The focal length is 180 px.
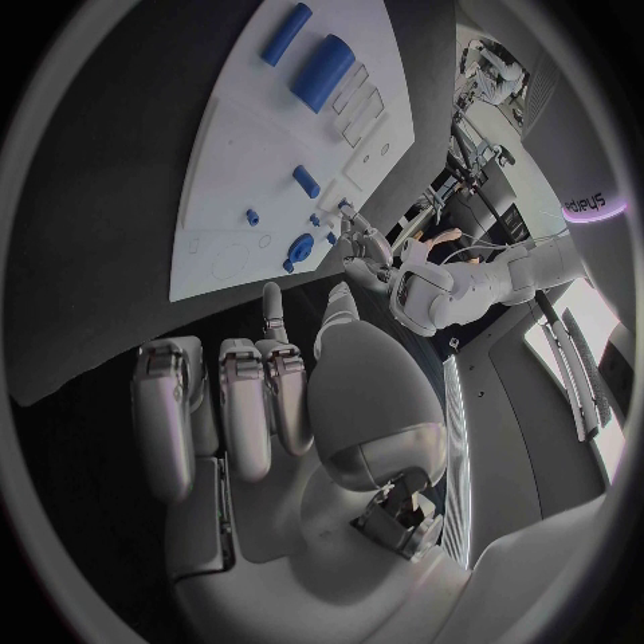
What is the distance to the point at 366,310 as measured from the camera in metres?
1.585

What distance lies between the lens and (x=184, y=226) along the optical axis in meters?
0.141

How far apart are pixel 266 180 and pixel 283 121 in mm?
56

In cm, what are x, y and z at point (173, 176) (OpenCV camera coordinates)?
(-13.1, -10.7, 11.3)

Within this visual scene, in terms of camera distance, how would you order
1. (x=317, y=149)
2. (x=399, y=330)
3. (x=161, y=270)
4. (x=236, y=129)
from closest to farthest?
(x=236, y=129) < (x=161, y=270) < (x=317, y=149) < (x=399, y=330)

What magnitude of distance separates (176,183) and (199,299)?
0.566ft

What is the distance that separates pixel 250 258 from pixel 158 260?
144mm

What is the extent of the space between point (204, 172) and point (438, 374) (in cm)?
310.6

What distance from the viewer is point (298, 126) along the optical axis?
0.155 meters

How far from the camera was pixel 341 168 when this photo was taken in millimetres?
254

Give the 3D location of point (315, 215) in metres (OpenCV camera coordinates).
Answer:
(-0.003, -0.155, 0.308)

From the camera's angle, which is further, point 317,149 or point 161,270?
point 317,149

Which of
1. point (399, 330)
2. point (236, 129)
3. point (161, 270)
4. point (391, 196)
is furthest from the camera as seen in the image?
point (399, 330)

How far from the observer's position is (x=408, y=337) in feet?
6.757

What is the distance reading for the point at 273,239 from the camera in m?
0.285

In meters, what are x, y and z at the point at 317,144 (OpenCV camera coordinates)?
(0.000, -0.182, 0.189)

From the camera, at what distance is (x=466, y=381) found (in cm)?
206.0

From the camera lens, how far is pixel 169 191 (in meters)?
0.119

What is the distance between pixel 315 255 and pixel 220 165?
0.338 meters

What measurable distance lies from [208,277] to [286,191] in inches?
5.88

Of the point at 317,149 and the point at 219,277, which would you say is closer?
the point at 317,149

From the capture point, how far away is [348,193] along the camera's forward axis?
317mm

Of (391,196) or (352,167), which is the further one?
(391,196)
